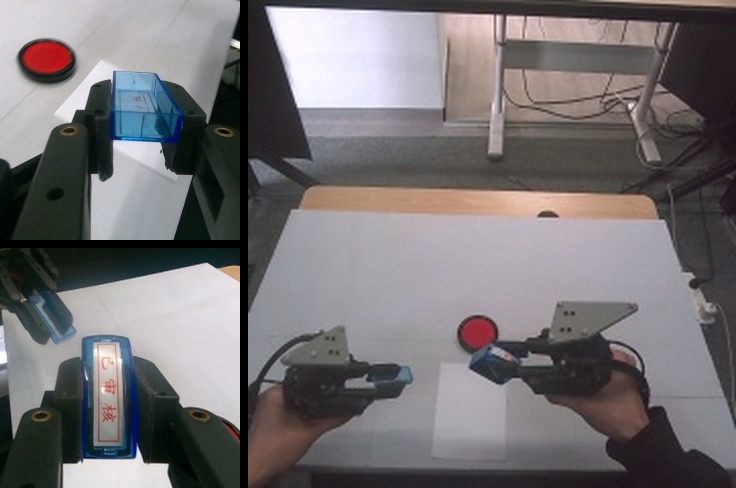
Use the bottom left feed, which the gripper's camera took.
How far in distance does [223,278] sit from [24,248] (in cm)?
46.4

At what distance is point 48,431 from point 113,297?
0.468 metres

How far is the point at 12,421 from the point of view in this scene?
291 mm

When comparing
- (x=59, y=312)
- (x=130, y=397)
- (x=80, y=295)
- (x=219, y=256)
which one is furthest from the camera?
(x=219, y=256)

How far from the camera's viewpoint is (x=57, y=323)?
0.721 feet

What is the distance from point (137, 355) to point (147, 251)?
2.617 feet

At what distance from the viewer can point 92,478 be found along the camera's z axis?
253 millimetres

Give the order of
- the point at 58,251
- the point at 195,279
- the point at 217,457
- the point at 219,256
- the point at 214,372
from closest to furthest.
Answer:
the point at 217,457 → the point at 214,372 → the point at 195,279 → the point at 58,251 → the point at 219,256

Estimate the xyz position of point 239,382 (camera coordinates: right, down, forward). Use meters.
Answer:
(0.159, 0.019, 0.356)

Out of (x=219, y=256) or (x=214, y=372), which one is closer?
(x=214, y=372)

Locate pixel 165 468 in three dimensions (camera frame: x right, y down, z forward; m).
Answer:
(0.047, 0.105, 0.266)

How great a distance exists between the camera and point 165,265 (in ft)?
3.587

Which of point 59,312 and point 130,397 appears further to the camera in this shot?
point 59,312

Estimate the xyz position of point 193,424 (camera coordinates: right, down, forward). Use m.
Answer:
(0.019, 0.015, 0.069)

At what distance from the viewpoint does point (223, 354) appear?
0.394 metres

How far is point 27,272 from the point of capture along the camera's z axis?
23.8cm

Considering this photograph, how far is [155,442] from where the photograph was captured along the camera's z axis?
0.078m

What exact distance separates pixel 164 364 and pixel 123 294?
0.210 meters

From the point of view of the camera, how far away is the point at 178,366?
1.222ft

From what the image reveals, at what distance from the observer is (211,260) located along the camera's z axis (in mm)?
1134

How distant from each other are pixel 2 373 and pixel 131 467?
1.183m

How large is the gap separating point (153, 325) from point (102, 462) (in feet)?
0.854
